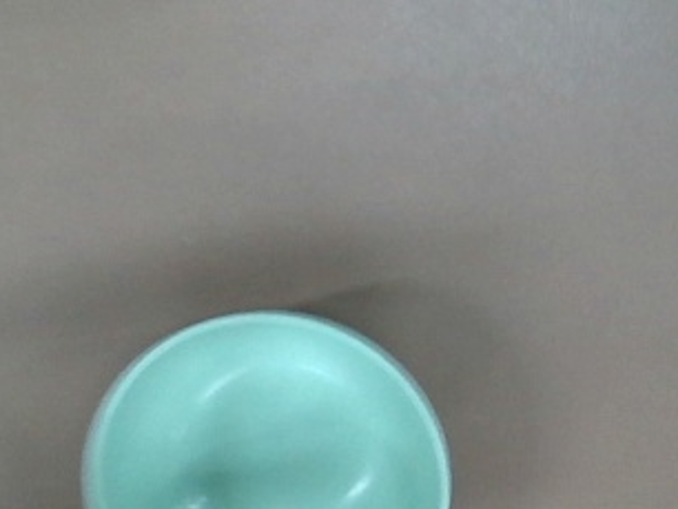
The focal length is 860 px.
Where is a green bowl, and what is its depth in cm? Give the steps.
Pixel: (266, 483)
Edge pixels: (85, 483), (448, 483)
Apparent size = 448 - 85 = 363 px
Physical size ≈ 14.2 cm
Distance from the camera = focal length × physical size / apparent size = 860 × 14.2 / 363 = 33.6 cm
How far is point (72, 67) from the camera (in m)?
0.33
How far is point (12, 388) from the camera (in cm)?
35.8
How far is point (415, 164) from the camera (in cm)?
34.0
